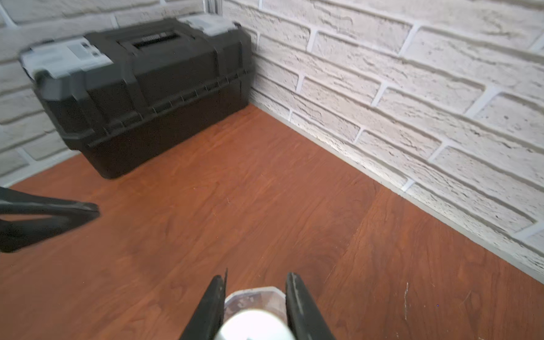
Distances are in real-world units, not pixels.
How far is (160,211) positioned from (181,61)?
0.258 meters

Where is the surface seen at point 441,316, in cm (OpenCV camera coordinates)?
(24.7, 20.1, 32.1)

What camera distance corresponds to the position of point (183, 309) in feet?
0.892

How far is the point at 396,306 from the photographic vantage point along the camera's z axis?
319 millimetres

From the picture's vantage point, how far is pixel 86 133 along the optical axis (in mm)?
294

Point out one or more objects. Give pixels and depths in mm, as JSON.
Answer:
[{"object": "white cap", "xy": [253, 332], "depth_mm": 68}, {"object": "table", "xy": [260, 181], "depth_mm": 431}]

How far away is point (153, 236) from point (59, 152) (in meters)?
0.341

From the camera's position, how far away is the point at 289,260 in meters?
0.336

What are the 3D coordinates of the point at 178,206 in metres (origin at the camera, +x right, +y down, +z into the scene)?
(-0.173, 0.063, 0.368)

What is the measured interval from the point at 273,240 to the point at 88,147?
328 millimetres

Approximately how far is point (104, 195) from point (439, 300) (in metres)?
0.584

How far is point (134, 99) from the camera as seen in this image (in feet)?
1.067

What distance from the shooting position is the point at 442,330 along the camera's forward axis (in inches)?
12.18

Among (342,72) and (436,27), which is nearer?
(436,27)

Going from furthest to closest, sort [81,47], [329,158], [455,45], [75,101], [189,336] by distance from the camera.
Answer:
[329,158], [81,47], [455,45], [75,101], [189,336]

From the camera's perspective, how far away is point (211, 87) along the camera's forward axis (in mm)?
436

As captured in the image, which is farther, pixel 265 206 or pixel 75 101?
pixel 265 206

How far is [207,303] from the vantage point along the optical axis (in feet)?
0.243
